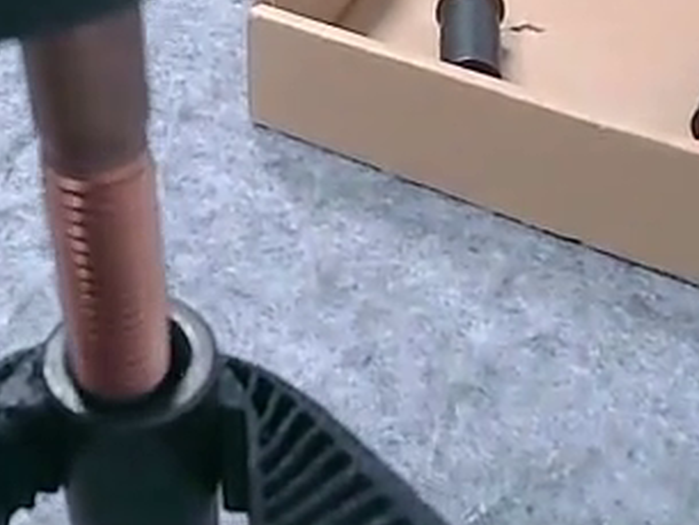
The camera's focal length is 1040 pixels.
How far back from the lens is the dark sleeve at <145, 503>? In cm, please. -> Approx. 12.1 centimetres.
Work out how much farther pixel <367, 354> lies from the camera than pixel <51, 129> does. In cm, please. -> Approx. 16.8 centimetres.
How far is pixel <283, 271> from where the picture was taken? In cm, please. -> Approx. 26.8 centimetres.
What's the z-distance of the bolt at <106, 221> from the camera? In cm, please. -> Approx. 9.1 centimetres.
Pixel <106, 390> or pixel <246, 333>, which one's closer? -> Pixel <106, 390>.
Compute the depth of pixel <166, 127> in camera coordinates. In cm, please. -> Approx. 30.3 centimetres.
